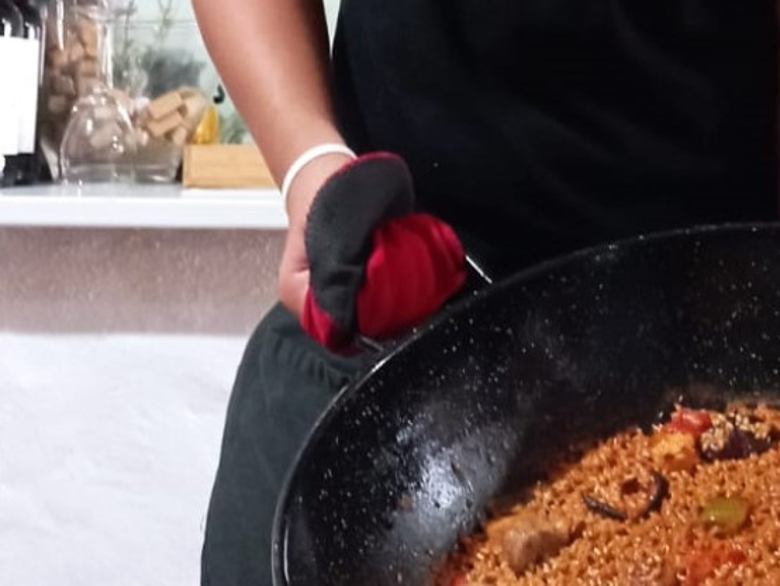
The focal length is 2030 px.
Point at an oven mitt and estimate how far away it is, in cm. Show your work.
Position in the image: (375, 255)
Opposite edges: (368, 337), (383, 154)
Span in the image = √((383 − 368)² + (337 − 154)²) = 184 px
True span ≈ 14.3 cm
Depth = focal length × true span ÷ span in the image = 2030 × 14.3 ÷ 184 = 157.8 cm
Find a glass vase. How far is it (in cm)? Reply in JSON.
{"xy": [71, 42], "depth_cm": 280.8}
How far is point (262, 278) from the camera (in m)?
2.63
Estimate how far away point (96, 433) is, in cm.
269.5
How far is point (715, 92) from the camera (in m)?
1.79
